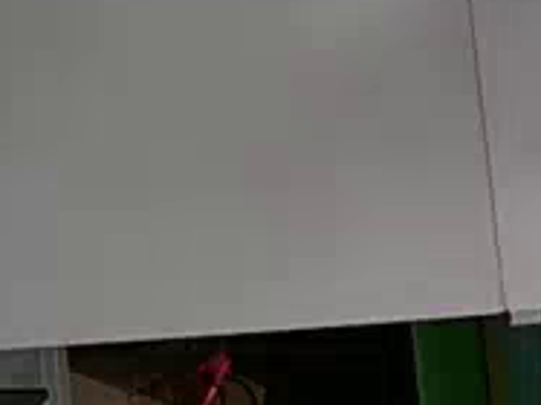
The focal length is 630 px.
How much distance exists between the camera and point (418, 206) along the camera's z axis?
15.58 inches

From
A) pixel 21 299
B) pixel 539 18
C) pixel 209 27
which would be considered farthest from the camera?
pixel 21 299

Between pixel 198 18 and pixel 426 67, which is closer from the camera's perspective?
pixel 426 67

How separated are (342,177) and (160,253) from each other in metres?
0.135

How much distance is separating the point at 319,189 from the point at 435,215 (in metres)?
0.077

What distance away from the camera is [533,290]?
37.6 cm

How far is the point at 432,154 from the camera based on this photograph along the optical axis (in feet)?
1.293

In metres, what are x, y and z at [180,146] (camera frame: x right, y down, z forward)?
(-0.060, -0.039, 0.437)

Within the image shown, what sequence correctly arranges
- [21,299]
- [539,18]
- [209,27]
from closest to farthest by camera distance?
[539,18]
[209,27]
[21,299]

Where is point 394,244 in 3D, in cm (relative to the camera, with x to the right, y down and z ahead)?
(8.1, 2.7, 39.9)

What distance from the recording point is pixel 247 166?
16.74 inches

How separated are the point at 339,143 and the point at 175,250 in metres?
0.133

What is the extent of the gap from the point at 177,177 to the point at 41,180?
101 mm

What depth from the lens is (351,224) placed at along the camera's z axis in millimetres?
407

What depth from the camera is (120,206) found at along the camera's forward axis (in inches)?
17.64

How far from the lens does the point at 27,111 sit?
18.39 inches

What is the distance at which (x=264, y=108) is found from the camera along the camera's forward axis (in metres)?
0.423

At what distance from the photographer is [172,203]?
43.9cm

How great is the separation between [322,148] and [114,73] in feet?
0.518

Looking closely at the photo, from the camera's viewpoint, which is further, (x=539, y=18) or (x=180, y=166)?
(x=180, y=166)

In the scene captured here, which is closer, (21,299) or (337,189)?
(337,189)

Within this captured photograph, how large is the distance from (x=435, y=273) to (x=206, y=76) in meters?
0.202

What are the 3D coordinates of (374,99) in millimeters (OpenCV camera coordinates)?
(69, -68, 404)
